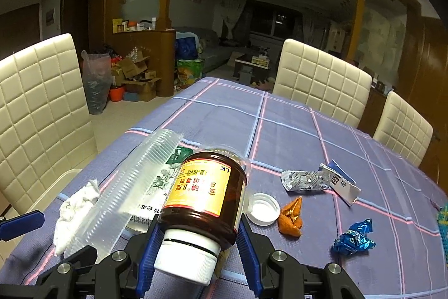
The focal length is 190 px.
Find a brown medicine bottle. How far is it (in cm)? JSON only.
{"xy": [198, 218], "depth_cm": 8.5}
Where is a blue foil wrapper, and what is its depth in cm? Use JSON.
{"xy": [354, 241], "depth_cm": 15.6}
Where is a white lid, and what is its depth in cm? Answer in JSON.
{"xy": [262, 213], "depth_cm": 21.0}
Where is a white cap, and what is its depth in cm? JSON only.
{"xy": [186, 253], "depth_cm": 8.1}
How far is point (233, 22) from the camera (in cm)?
437.3
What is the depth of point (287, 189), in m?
0.243
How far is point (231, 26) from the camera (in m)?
4.478
